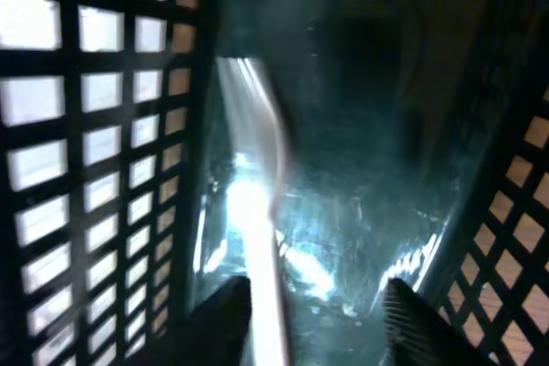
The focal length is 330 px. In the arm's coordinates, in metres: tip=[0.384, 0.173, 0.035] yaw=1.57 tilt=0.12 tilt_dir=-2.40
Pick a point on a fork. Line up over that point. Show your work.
Fork: pixel (260, 234)
Going straight down, the gripper lands at: (325, 225)
Offset right in the picture ~ -0.028 m
Offset up in the picture ~ -0.006 m
Picture right, in the arm's axes = (cos(yaw), sin(yaw)) = (cos(1.57), sin(1.57)) = (0.001, 1.000)
Picture up, in the arm's axes = (-sin(yaw), cos(yaw)) = (-1.000, 0.001)
Move = offset right * picture right + offset up * picture up = -0.028 * (0.001, 1.000) + (-0.006) * (-1.000, 0.001) = (0.006, -0.028) m
Target = tip + move = (0.384, 0.173) + (0.006, -0.028) = (0.390, 0.145) m
Length of the move = sqrt(0.006**2 + (-0.028)**2) = 0.029 m
Lined up before moving (within 0.02 m)? 0.029 >= 0.02, so no
